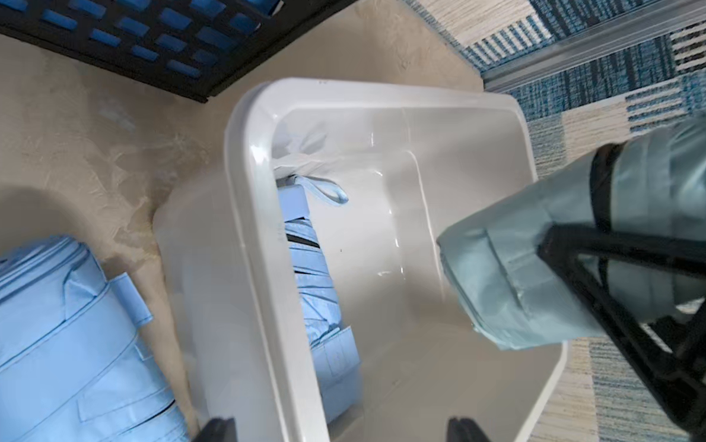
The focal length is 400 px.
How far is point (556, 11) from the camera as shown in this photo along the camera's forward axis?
0.57 m

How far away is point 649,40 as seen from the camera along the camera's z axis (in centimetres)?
56.1

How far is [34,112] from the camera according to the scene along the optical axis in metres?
0.21

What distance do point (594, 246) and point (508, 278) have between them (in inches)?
1.85

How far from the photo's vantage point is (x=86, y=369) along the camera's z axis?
17.6 centimetres

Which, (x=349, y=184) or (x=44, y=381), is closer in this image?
(x=44, y=381)

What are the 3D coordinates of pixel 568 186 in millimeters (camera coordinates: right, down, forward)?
(102, -15, 191)

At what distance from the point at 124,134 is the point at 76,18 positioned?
6.5cm

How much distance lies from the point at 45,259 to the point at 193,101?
141 mm

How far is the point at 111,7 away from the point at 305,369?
0.597 feet

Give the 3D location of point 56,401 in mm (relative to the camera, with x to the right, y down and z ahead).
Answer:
(-126, 72, 168)

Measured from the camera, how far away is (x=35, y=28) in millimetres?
197

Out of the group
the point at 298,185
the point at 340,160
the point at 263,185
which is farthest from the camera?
the point at 340,160

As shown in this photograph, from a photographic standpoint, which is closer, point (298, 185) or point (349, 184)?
point (298, 185)

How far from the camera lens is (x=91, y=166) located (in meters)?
0.22

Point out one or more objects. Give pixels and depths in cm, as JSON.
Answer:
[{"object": "teal umbrella", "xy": [670, 200], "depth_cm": 16.0}, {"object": "box", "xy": [251, 212], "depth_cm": 13.0}]

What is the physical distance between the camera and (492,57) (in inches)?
26.17

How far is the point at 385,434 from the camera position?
0.28 m
